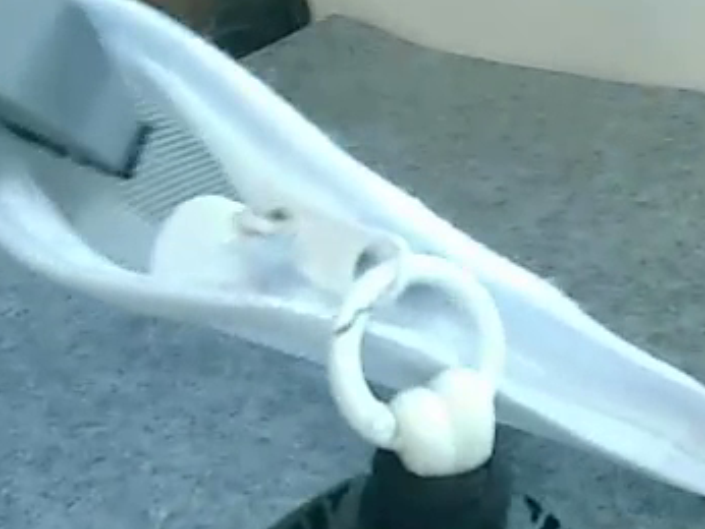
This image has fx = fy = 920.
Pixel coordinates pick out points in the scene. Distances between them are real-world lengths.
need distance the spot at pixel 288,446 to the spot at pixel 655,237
19 centimetres
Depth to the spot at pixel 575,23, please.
59 centimetres
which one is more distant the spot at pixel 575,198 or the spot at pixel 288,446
the spot at pixel 575,198
